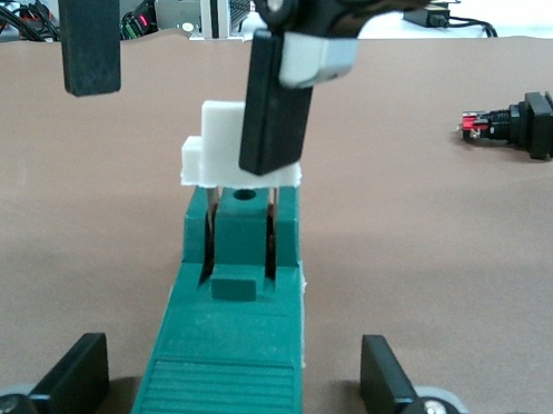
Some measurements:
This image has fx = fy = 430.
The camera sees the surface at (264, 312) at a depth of 137 mm.
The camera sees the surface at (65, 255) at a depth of 209 mm.
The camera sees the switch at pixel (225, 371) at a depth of 118 mm.
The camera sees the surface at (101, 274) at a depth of 198 mm.
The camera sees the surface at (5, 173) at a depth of 281 mm.
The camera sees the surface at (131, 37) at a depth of 682 mm.
